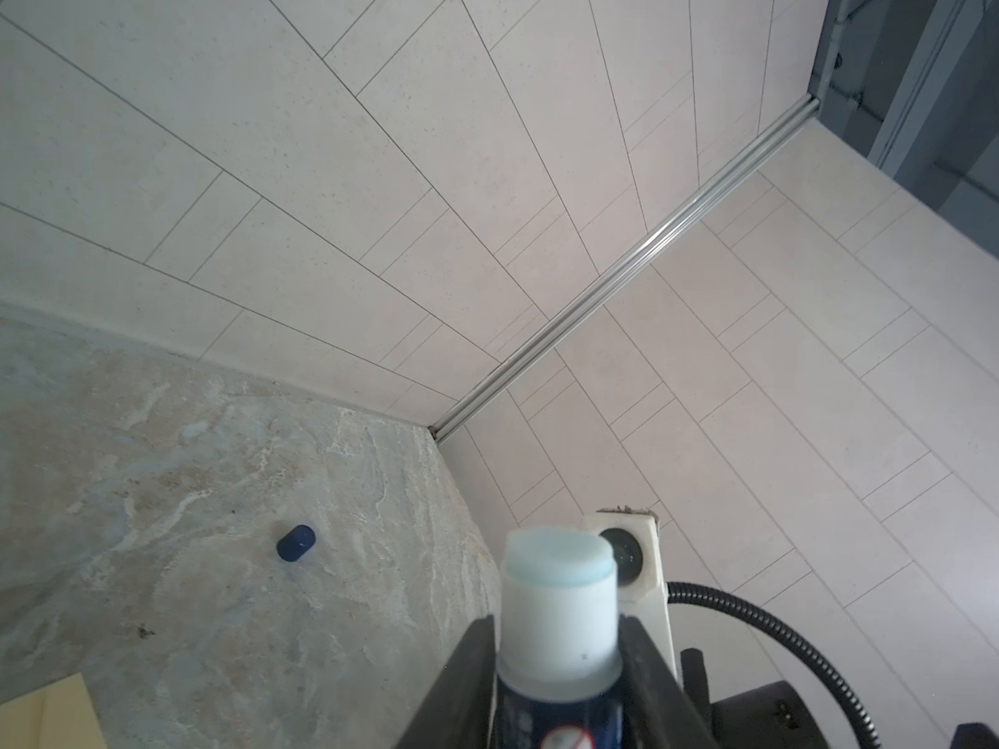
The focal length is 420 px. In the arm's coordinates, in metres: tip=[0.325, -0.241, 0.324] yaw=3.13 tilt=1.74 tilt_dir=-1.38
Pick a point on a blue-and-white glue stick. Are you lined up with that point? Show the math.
Blue-and-white glue stick: pixel (559, 603)
Spot straight below the gripper: below the image
Gap right in the image ≈ -0.016 m
Gap up in the image ≈ -0.019 m, ignoring height (the point only appears above the landing spot because of the viewpoint)
Image right, in the arm's axes = (cos(yaw), sin(yaw)) = (cos(3.13), sin(3.13)) = (-1.000, 0.012)
Image up, in the arm's axes = (-sin(yaw), cos(yaw)) = (-0.012, -1.000)
Move = gap right × image right + gap up × image up = -0.016 × (-1.000, 0.012) + (-0.019) × (-0.012, -1.000) = (0.016, 0.019) m
Goal = tip + move = (0.325, -0.241) + (0.016, 0.019) = (0.341, -0.222) m
Length of the move = √(0.016² + 0.019²) = 0.025 m
Lined up (within 0.02 m)? 0.025 ≥ 0.02, so no
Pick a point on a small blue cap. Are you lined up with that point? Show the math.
Small blue cap: pixel (295, 542)
Spot straight below the gripper: below the image
Gap right in the image ≈ -0.057 m
Gap up in the image ≈ 0.304 m
Image right, in the arm's axes = (cos(yaw), sin(yaw)) = (cos(3.13), sin(3.13)) = (-1.000, 0.012)
Image up, in the arm's axes = (-sin(yaw), cos(yaw)) = (-0.012, -1.000)
Move = gap right × image right + gap up × image up = -0.057 × (-1.000, 0.012) + 0.304 × (-0.012, -1.000) = (0.053, -0.305) m
Goal = tip + move = (0.325, -0.241) + (0.053, -0.305) = (0.378, -0.546) m
Length of the move = √(0.053² + (-0.305)²) = 0.310 m
Lined up (within 0.02 m)? 0.310 ≥ 0.02, so no
